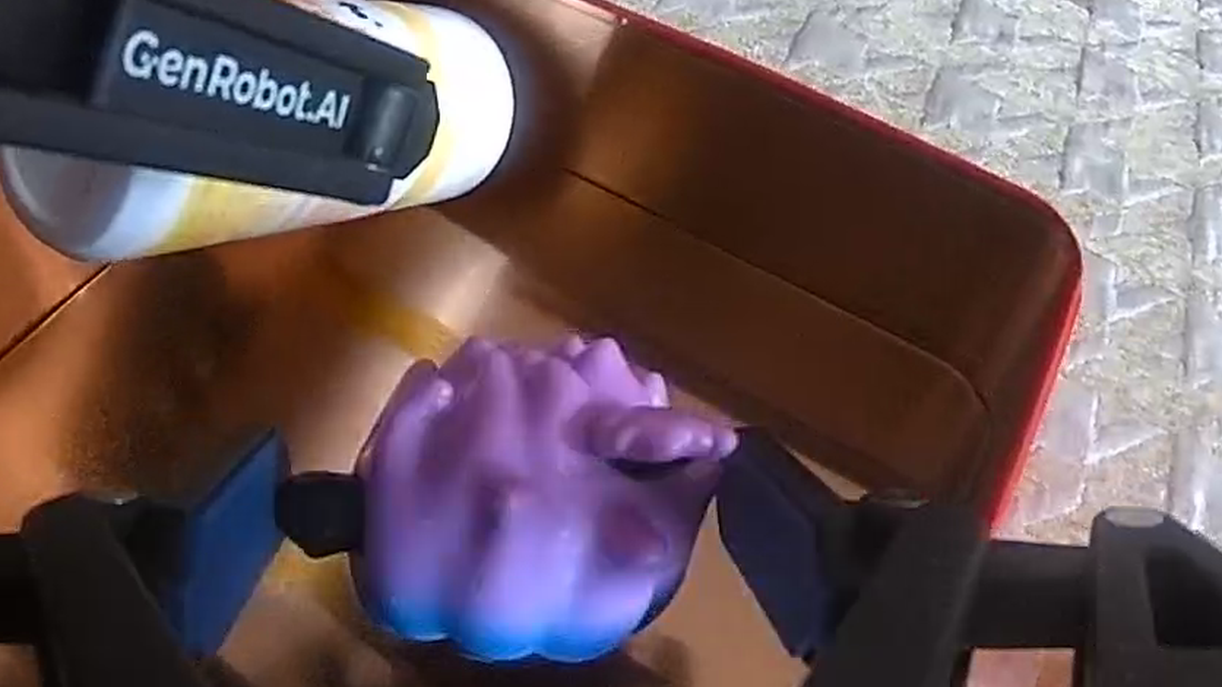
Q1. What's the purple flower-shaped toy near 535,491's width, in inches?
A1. approx. 1.6 inches

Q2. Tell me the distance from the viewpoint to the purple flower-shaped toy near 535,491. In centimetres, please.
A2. approx. 12.4 centimetres

